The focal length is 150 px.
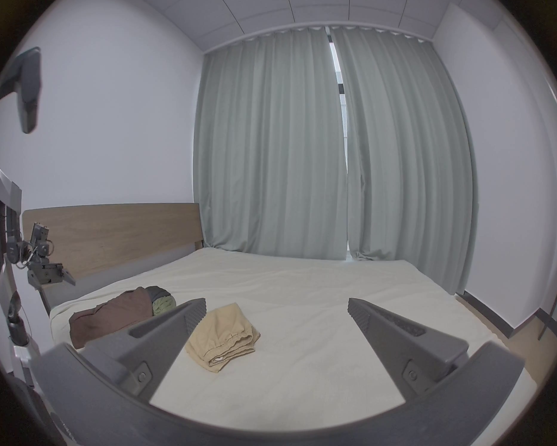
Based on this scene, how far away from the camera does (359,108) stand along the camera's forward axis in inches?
40.54

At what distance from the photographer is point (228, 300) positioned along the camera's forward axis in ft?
2.24

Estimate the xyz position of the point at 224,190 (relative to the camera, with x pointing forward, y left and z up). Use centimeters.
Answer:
(146.7, 54.0, 31.8)

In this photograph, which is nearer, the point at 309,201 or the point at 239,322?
the point at 239,322

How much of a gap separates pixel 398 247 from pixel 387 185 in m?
0.55

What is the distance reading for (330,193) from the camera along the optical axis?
4.015ft

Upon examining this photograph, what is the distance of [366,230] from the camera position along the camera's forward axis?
1.19m

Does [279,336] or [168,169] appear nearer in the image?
[279,336]

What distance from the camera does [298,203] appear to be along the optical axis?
1.31 metres

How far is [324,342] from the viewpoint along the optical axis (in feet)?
1.42

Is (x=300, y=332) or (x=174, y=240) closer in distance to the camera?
(x=300, y=332)

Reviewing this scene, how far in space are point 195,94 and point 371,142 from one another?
6.360 ft

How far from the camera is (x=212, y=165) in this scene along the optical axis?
141.0cm

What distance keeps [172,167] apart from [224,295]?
1246 mm

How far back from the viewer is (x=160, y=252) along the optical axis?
1051mm

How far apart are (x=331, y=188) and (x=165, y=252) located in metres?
1.50

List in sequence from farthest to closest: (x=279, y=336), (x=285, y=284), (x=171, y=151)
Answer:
(x=171, y=151)
(x=285, y=284)
(x=279, y=336)

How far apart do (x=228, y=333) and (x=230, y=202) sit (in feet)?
3.91

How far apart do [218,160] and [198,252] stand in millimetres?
932

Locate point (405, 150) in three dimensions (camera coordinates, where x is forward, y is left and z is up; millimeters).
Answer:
(989, -1062, 606)

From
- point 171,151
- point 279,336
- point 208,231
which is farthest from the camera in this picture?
point 208,231

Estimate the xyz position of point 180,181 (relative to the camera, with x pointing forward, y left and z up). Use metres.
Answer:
(1.338, 0.967, 0.411)

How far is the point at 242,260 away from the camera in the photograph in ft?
4.16
